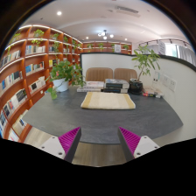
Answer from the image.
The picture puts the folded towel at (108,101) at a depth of 51.6 cm.
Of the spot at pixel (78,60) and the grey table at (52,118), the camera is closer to the grey table at (52,118).
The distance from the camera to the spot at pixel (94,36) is 313.5 cm.
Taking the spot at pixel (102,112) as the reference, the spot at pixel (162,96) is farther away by 14.9 cm.
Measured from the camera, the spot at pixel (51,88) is 56.7 cm away.
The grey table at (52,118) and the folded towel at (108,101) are 37.0 cm apart.
